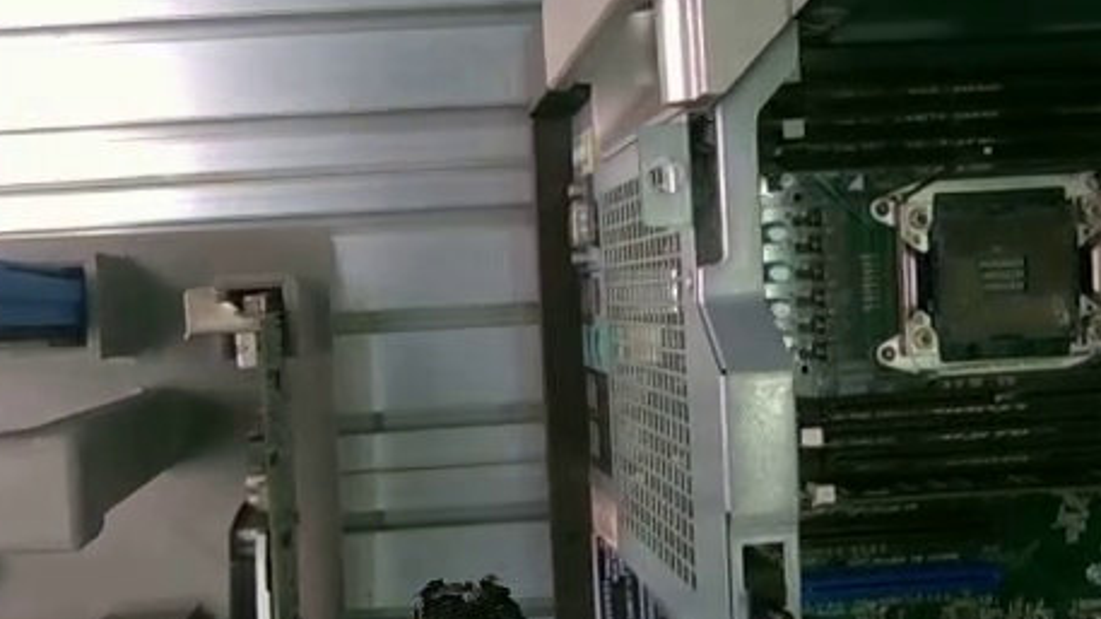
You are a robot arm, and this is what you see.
the chip width, estimated (centimetres): 6
camera range to the chip (centimetres): 36
